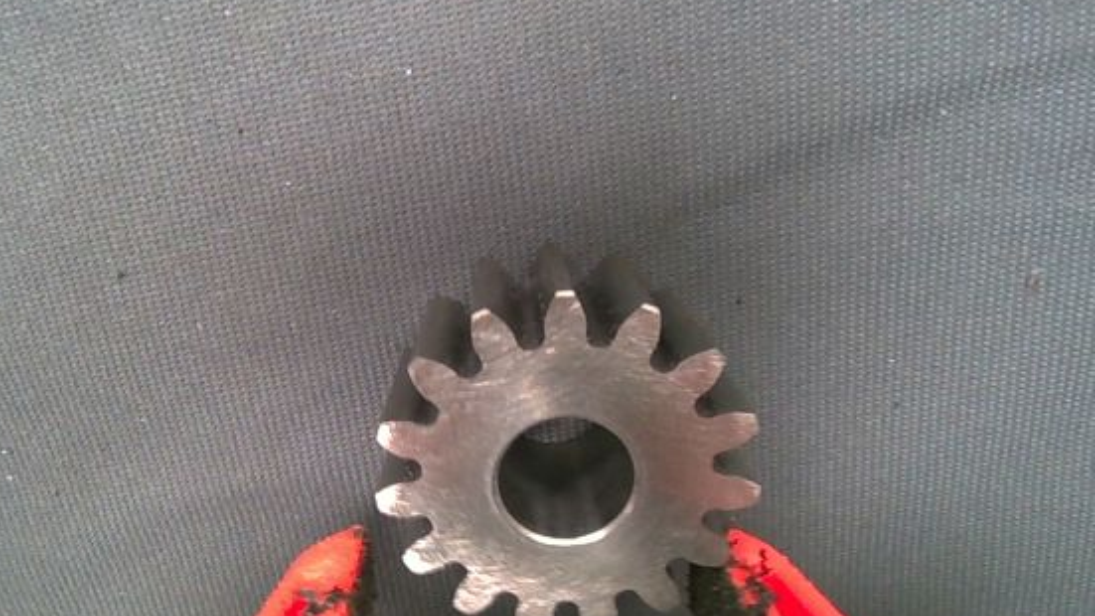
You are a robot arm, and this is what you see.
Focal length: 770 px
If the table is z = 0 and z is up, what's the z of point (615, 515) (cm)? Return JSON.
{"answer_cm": 2.4}
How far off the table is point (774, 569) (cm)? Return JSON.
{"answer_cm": 2.7}
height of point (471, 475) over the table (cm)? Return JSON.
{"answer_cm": 2.5}
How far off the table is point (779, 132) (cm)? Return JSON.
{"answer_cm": 0.0}
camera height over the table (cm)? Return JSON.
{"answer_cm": 9.7}
